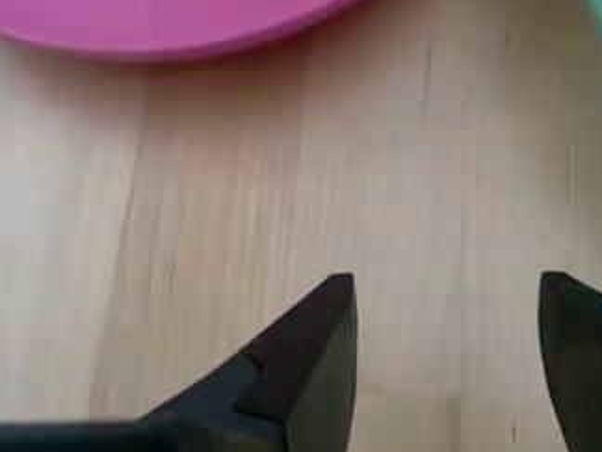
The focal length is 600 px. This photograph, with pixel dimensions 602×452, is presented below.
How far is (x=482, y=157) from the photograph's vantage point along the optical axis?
0.533ft

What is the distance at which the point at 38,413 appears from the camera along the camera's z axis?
0.160 m

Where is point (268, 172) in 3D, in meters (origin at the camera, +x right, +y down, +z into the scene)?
(-0.008, -0.015, 0.171)

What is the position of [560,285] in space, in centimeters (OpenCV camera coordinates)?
(4.2, 1.0, 9.4)

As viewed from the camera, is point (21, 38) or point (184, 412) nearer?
point (184, 412)

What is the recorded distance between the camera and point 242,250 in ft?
0.541

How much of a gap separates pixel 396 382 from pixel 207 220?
6.6cm

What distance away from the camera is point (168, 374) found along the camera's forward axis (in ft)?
0.519

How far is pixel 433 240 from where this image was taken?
0.517 feet

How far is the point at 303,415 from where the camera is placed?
0.225 feet

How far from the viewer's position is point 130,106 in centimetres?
18.3

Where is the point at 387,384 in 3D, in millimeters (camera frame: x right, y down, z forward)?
(22, 39, 149)

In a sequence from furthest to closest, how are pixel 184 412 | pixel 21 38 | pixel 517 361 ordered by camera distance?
pixel 21 38, pixel 517 361, pixel 184 412

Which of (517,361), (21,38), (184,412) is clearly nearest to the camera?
(184,412)

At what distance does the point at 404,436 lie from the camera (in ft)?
0.475

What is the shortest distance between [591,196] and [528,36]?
0.172 feet

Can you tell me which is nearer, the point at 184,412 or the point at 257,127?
the point at 184,412

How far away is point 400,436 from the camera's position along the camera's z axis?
0.475ft

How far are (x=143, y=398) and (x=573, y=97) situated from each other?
0.140 meters

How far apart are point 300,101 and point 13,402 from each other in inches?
4.23
